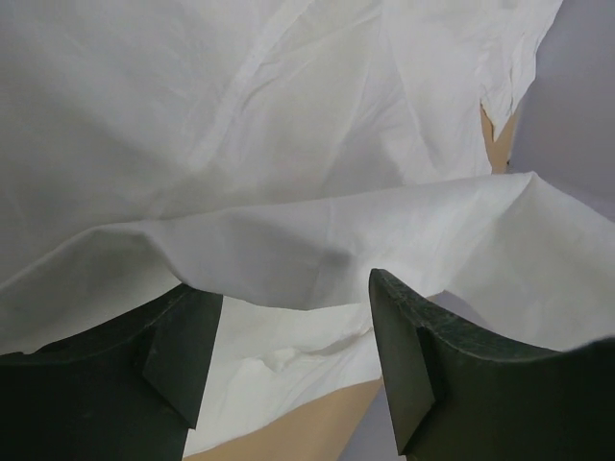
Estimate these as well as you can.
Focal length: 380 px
Would the spot at (42, 275) be more than 27 cm from the camera in this shot?
=> Nope.
Estimate the distance between the camera and the spot at (64, 243). Report lengths in centimeters.
=> 11.5
As seen in the photo, which lies farther from the camera: the spot at (411, 327) or the spot at (322, 224)?
=> spot at (322, 224)
